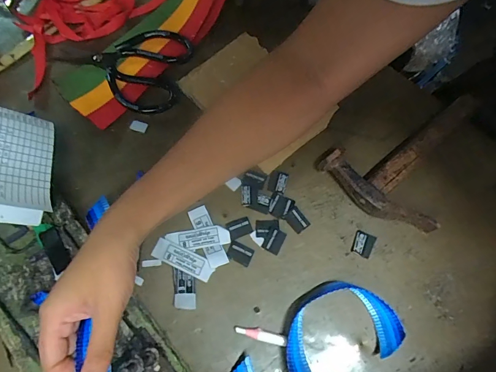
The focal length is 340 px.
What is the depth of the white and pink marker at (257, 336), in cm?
31.3
